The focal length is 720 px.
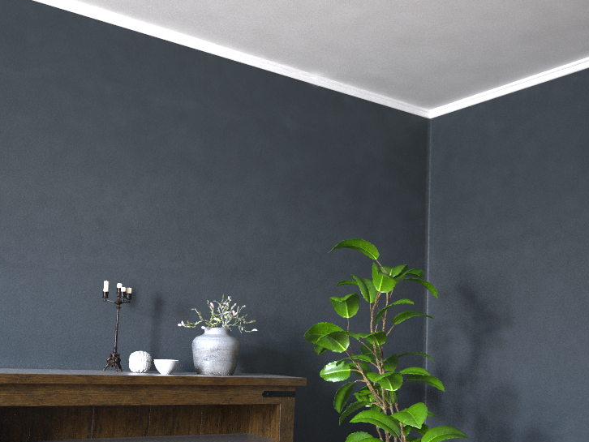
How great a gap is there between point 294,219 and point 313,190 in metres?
0.24

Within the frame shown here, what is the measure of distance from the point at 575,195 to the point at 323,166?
4.80ft

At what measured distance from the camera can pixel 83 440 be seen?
330 centimetres

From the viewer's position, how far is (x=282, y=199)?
427 cm

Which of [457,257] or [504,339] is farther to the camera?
[457,257]

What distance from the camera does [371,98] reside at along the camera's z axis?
477 centimetres

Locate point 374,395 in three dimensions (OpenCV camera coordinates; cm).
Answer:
(40, 88, 359)

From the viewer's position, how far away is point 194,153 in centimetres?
396

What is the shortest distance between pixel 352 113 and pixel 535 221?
4.33ft

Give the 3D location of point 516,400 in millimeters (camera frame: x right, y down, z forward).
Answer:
(1292, 1044, 4169)

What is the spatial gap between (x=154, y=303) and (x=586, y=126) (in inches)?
101

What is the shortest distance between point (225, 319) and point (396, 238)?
4.62 ft

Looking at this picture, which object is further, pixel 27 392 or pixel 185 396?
pixel 185 396

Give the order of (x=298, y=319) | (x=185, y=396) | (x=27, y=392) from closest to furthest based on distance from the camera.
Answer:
(x=27, y=392) < (x=185, y=396) < (x=298, y=319)

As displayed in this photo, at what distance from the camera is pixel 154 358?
12.1ft

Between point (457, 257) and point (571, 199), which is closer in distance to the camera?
point (571, 199)

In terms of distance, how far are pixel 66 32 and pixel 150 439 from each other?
6.77 ft

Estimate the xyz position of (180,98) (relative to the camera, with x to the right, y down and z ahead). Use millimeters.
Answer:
(-623, -667, 3955)

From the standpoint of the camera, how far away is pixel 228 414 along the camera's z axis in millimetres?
3833

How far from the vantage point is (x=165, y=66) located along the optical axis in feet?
12.9

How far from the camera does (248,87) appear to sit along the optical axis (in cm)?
422

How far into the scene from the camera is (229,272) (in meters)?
4.00

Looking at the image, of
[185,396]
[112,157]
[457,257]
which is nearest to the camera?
[185,396]
